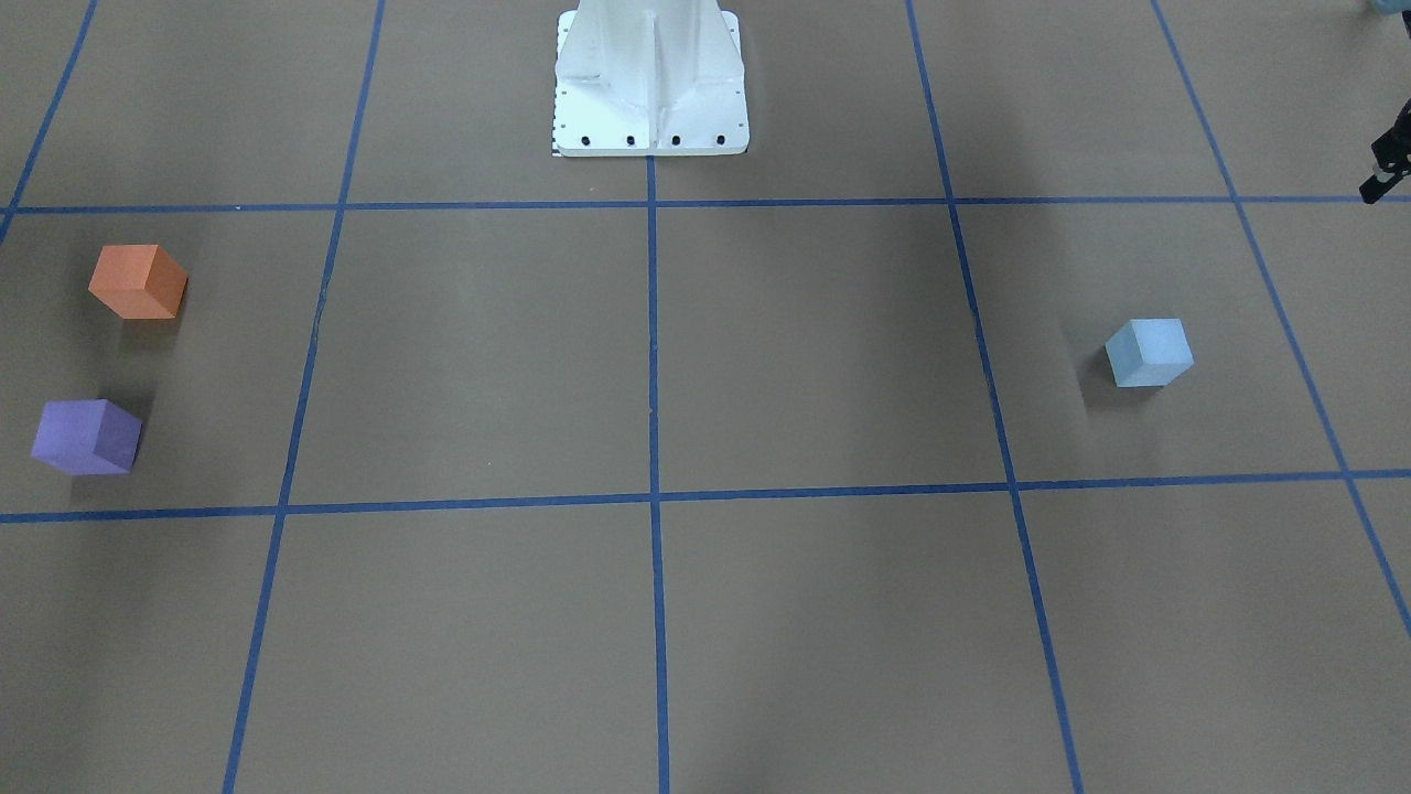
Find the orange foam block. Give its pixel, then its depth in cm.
(133, 281), 84.2 cm
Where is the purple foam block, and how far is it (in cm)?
(75, 437), 76.8 cm
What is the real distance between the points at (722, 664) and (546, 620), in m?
0.184
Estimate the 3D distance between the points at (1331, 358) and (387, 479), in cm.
114.3
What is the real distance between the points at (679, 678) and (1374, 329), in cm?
97.1
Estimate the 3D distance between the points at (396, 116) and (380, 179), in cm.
10.3
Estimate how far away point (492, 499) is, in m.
0.822
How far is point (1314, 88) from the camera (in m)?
1.140
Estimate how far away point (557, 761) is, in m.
0.721
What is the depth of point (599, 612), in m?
0.781
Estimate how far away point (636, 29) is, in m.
0.929
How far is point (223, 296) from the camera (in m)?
0.910
